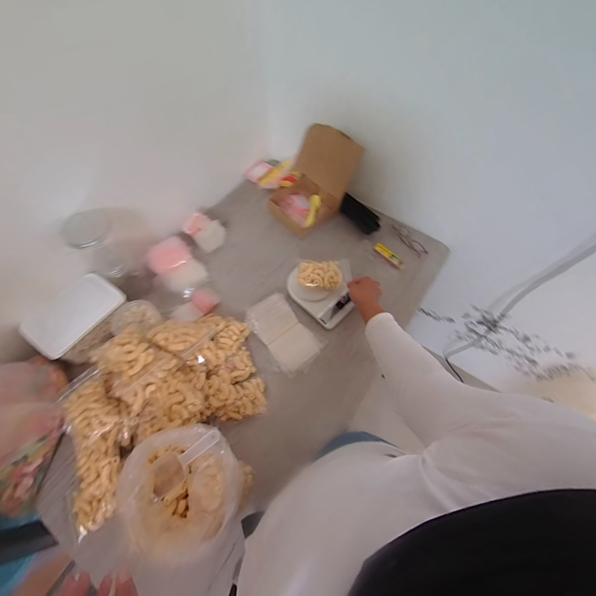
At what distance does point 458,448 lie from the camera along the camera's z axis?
9.45 inches

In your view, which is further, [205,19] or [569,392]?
[569,392]

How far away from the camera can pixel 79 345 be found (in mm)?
657

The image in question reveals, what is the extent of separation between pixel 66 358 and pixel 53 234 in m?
0.271

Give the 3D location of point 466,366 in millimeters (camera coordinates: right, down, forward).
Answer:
(755, 307, 1327)

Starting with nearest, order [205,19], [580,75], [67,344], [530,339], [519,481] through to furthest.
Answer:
[519,481] < [580,75] < [67,344] < [205,19] < [530,339]

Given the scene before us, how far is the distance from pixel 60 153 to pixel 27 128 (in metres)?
0.062

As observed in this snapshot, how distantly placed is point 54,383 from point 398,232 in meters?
0.929

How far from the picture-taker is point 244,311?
2.420 feet

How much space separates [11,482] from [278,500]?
1.651 feet

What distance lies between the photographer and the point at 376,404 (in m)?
0.665

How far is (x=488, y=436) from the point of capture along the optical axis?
0.228 metres

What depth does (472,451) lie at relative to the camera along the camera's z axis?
228mm

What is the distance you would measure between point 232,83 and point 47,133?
1.549 feet

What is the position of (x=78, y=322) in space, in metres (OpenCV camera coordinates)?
(-0.503, 0.056, 0.679)

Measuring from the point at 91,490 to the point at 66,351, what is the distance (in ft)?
0.928

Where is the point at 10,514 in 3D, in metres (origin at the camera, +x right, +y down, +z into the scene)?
(-0.518, 0.391, 0.535)

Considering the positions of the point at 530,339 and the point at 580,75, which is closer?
the point at 580,75

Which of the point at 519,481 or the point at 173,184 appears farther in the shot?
the point at 173,184

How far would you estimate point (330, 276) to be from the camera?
757mm

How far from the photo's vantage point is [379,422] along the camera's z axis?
0.652m

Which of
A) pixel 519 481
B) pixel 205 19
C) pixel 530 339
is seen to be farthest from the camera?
pixel 530 339

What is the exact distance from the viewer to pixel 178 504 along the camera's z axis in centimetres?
46.5
